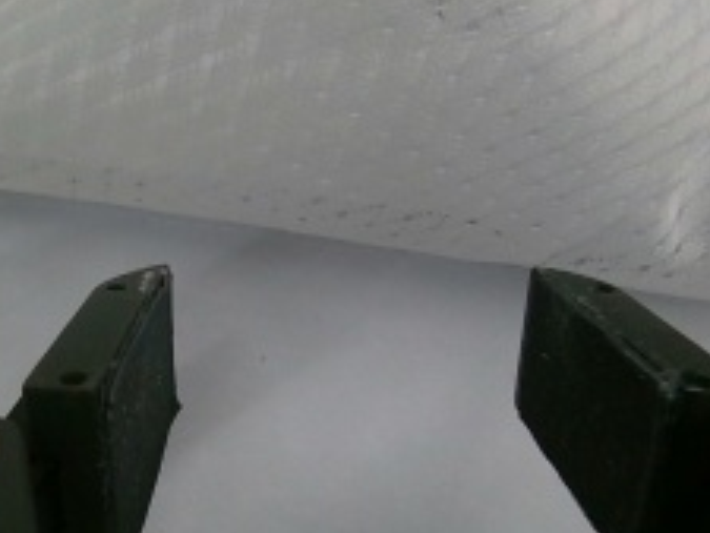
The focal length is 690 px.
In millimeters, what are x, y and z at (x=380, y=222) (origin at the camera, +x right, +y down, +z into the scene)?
(4, -8, 132)

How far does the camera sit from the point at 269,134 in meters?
0.12

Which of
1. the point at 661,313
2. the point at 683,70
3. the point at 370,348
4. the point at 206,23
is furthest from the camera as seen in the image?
the point at 661,313

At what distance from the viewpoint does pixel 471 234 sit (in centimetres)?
13.8

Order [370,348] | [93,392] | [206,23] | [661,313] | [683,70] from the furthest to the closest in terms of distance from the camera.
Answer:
[661,313]
[370,348]
[683,70]
[206,23]
[93,392]

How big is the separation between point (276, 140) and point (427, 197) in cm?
3.0

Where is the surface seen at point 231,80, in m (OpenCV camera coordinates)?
(-0.020, -0.031, 0.113)

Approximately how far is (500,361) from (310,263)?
0.173 feet

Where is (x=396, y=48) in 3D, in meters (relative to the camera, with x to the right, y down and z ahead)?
(0.006, -0.036, 0.116)

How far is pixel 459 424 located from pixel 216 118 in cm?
8.9

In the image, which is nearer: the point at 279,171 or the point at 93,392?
the point at 93,392

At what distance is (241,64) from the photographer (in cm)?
11.3

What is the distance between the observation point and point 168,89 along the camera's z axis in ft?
0.37

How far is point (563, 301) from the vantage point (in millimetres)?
93

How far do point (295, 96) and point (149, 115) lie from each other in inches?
0.96

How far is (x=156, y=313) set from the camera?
3.62 inches

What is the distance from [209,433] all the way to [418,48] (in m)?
0.08

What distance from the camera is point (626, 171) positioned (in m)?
0.14

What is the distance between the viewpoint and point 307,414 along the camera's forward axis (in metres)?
0.14

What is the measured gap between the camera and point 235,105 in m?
0.11

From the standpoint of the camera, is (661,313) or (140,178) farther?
(661,313)

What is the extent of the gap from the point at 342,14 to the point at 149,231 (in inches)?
2.46

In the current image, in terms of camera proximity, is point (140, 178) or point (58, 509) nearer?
point (58, 509)
